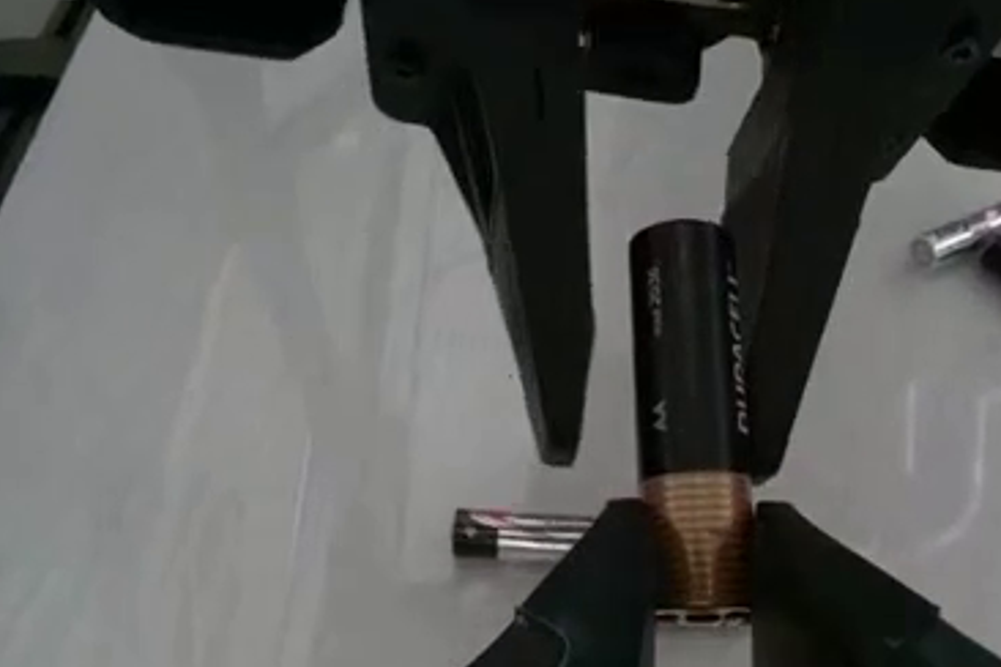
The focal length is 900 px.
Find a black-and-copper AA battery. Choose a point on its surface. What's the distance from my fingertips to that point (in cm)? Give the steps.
Where the fingertips would meet: pixel (691, 542), depth ≈ 10.9 cm
Black-and-copper AA battery: pixel (693, 408), depth ≈ 10.4 cm
Forward = object depth − fingertip depth = 10.4 − 10.9 = -0.5 cm
Right of the fingertips ≈ 0.0 cm
Down from the fingertips ≈ -1.6 cm
Total distance = √(forward² + right² + down²) = √((-0.5)² + 0.0² + (-1.6)²) = 1.7 cm
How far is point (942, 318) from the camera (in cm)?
31.8
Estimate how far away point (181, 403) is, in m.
0.277
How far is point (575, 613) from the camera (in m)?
0.075
